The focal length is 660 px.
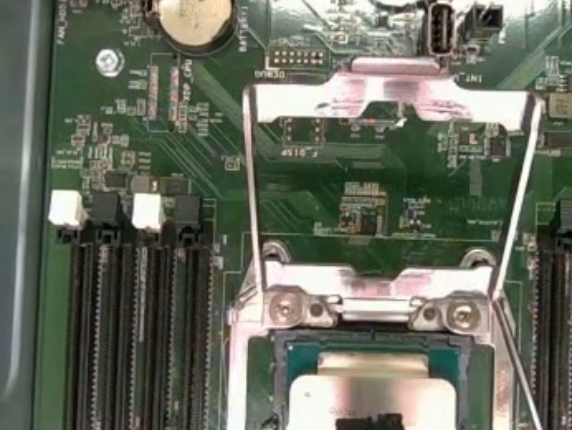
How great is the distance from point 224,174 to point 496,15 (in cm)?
8.5

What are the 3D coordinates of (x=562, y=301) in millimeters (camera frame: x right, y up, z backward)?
(73, -23, -170)

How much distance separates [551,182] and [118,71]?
0.12 metres

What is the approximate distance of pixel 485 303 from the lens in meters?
0.17

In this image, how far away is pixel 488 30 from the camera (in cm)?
16.8

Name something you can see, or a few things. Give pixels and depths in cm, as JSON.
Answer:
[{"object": "cpu cover", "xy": [395, 91], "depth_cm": 13.0}]

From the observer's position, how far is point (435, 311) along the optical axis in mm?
170

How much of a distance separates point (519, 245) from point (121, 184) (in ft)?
0.36

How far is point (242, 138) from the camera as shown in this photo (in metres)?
0.18

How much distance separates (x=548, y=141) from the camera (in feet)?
0.56

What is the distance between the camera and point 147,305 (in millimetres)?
179

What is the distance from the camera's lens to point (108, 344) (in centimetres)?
18.0

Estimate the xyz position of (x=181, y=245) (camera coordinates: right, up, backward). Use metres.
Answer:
(-0.027, -0.008, -0.172)

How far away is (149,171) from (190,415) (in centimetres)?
6.6

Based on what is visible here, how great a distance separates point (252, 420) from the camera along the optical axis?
17.8 cm
